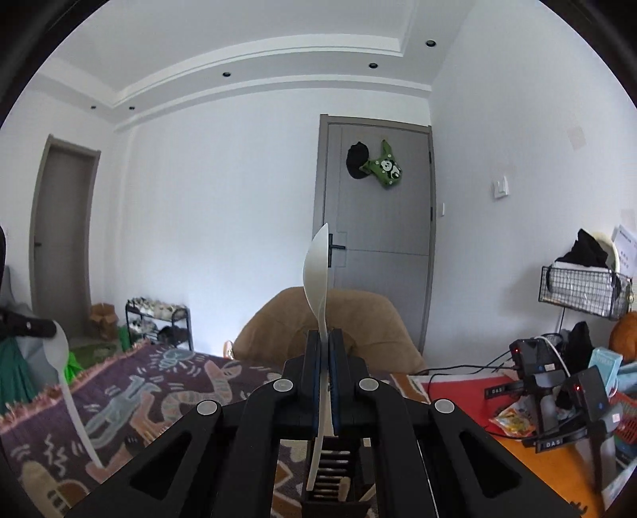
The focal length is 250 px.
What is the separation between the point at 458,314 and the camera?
1196 mm

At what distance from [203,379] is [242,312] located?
1.41 m

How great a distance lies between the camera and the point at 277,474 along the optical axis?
226mm

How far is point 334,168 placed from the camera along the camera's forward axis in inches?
64.50

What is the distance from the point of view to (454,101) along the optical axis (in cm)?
109.1

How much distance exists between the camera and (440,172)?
4.850ft

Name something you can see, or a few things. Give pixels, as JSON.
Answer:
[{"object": "white spoon", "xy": [317, 263]}]

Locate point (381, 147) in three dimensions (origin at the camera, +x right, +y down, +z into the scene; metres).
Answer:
(0.432, -0.930, 1.597)

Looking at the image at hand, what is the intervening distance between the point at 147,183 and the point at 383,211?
6.854ft

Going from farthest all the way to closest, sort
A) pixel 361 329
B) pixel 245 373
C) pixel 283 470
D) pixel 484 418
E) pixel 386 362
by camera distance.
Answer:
pixel 361 329
pixel 386 362
pixel 245 373
pixel 484 418
pixel 283 470

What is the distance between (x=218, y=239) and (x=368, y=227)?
44.16 inches

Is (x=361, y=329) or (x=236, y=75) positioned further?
(x=236, y=75)

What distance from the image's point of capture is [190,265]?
178.3cm

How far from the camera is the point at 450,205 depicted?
136.1 centimetres

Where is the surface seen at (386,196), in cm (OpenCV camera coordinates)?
(45.2, -55.2, 163.5)

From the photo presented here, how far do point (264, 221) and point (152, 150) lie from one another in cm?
145.2

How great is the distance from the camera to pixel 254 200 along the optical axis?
1.70 meters

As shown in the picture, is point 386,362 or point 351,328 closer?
point 386,362
